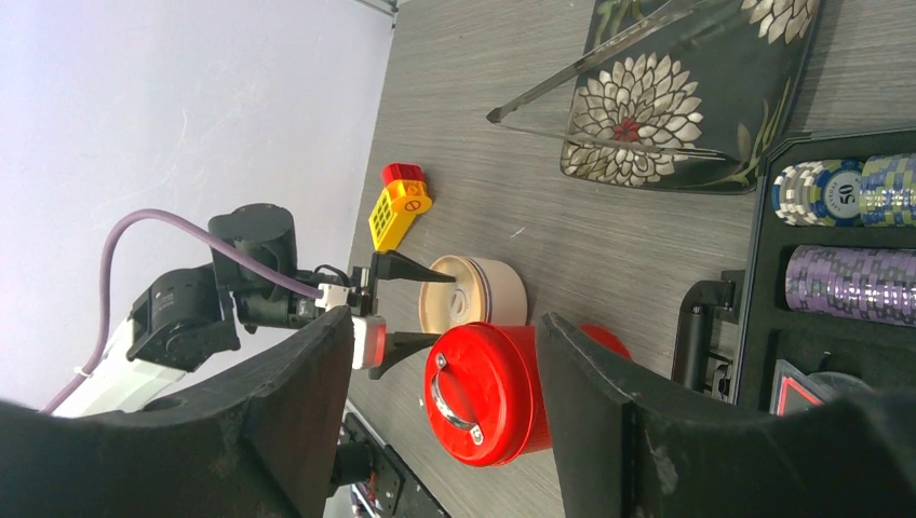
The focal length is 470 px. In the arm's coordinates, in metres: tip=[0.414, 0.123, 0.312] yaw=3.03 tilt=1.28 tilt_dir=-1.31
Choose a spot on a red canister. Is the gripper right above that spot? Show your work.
Red canister: pixel (482, 382)
Spot straight below the gripper: (741, 344)
Error right in the picture ≈ -0.138 m
Error up in the picture ≈ -0.024 m
Picture right, in the arm's axes = (cos(yaw), sin(yaw)) = (cos(3.03), sin(3.03)) = (-0.994, 0.111)
Picture up, in the arm's axes = (-sin(yaw), cos(yaw)) = (-0.111, -0.994)
Move = error right * picture right + error up * picture up = -0.138 * (-0.994, 0.111) + (-0.024) * (-0.111, -0.994) = (0.140, 0.009) m
Goal = tip + move = (0.414, 0.123) + (0.140, 0.009) = (0.554, 0.132) m
Length of the move = sqrt(0.140^2 + 0.009^2) = 0.140 m
Lined up (within 0.02 m)? 0.140 >= 0.02, so no
